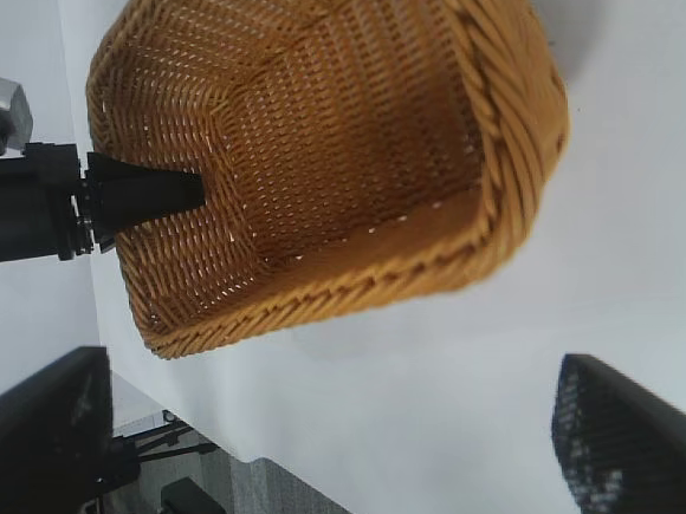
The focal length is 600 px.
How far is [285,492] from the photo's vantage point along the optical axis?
1919 mm

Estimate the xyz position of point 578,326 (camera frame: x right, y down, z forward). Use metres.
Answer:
(0.112, 0.033, 0.292)

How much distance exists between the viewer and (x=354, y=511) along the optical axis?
1.492ft

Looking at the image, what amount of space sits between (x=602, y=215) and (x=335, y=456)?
0.28m

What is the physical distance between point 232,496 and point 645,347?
6.999ft

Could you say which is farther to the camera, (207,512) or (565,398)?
(207,512)

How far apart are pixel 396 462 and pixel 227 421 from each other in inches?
9.12

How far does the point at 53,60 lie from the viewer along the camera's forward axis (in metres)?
0.78

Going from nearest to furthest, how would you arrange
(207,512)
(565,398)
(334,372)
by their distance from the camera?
(565,398)
(334,372)
(207,512)

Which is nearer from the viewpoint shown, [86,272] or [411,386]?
[411,386]

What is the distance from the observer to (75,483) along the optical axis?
107 millimetres

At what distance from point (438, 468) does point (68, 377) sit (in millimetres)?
317

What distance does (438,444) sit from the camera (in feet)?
1.24

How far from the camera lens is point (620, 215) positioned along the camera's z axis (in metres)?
0.27

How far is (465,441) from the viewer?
359 mm

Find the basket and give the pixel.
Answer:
[509, 105]

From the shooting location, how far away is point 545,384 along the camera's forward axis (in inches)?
12.15

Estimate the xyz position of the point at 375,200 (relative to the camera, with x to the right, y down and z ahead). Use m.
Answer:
(0.020, -0.035, 0.367)
